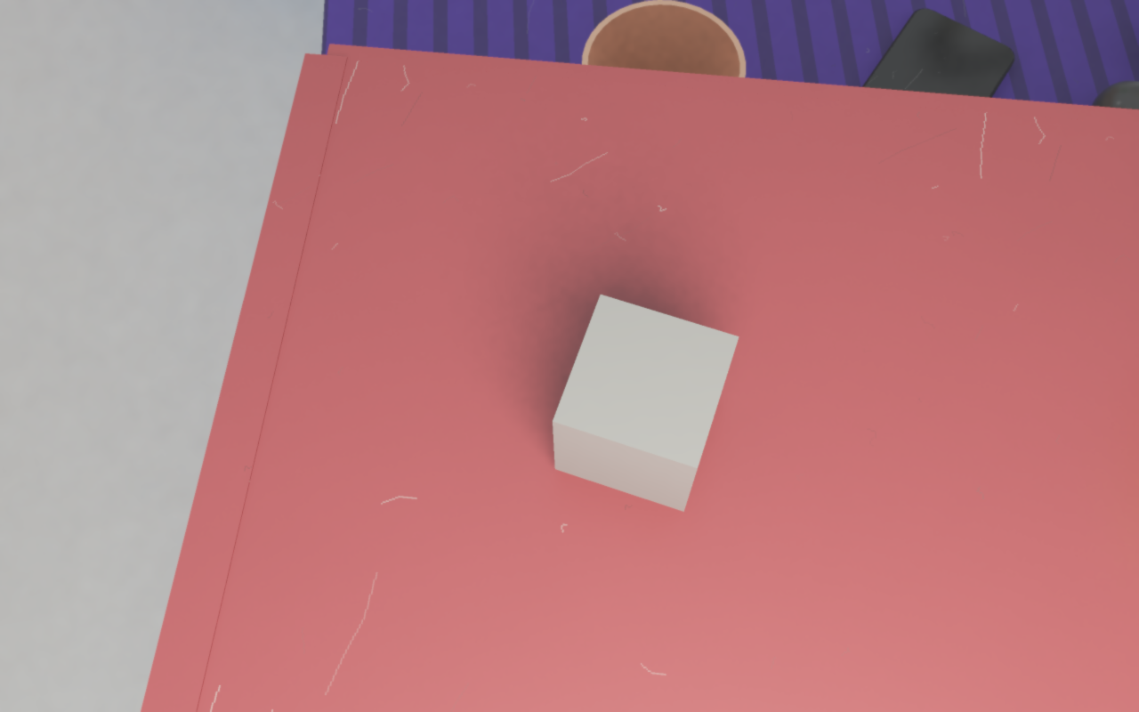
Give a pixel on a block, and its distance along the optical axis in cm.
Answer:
[641, 401], 18.8 cm

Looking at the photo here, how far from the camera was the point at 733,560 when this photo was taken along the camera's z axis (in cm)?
20.2

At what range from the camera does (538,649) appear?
0.644 feet

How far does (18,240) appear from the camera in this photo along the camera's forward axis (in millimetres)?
1640

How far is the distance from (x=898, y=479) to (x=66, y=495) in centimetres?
147.4

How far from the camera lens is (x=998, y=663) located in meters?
0.195

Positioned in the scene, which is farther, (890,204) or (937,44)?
(937,44)

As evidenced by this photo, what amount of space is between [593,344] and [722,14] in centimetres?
58.8

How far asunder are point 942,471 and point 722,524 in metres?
0.043

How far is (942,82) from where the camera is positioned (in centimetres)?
69.6

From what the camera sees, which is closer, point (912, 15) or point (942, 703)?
point (942, 703)

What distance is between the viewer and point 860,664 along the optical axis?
19.5cm

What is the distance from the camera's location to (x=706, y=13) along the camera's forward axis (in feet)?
1.933

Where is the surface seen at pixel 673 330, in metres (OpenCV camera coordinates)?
(0.018, -0.004, 0.193)

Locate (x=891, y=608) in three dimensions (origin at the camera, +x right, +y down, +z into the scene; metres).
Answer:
(0.057, 0.045, 0.199)

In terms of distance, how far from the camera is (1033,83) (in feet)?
2.315

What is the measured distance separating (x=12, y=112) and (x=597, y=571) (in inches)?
71.13

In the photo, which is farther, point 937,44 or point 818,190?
point 937,44
